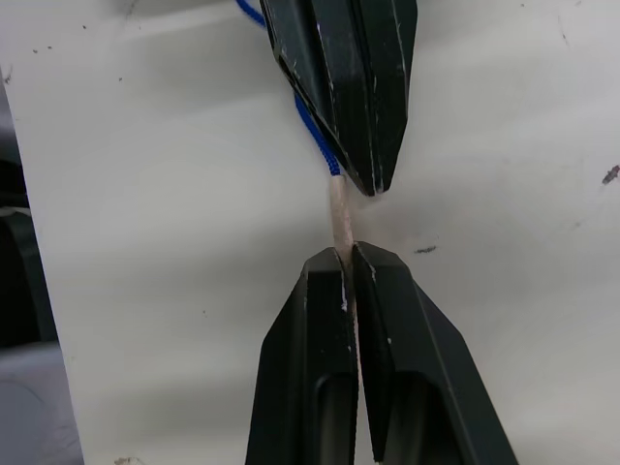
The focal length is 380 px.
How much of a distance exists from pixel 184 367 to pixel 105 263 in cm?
3.6

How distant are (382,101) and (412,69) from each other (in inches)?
1.55

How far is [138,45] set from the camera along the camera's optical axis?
114mm

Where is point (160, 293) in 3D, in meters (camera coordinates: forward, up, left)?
(0.103, -0.017, 0.041)

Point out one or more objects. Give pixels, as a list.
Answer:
- lace (341, 214)

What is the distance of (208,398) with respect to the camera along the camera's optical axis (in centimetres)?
10.0

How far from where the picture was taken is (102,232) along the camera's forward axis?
10.5 centimetres

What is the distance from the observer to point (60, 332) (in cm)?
10.1

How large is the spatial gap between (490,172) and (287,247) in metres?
0.062

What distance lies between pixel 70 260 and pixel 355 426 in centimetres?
8.8

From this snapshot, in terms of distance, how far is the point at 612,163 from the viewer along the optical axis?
0.110m

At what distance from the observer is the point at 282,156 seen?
10.8cm

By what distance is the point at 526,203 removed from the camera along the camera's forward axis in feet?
0.350

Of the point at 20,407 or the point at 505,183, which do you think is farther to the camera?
the point at 20,407

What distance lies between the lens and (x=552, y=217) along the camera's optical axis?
106 millimetres

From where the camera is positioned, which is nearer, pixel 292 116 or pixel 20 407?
pixel 292 116

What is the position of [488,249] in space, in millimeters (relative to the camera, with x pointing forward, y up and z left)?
(105, -5, -50)
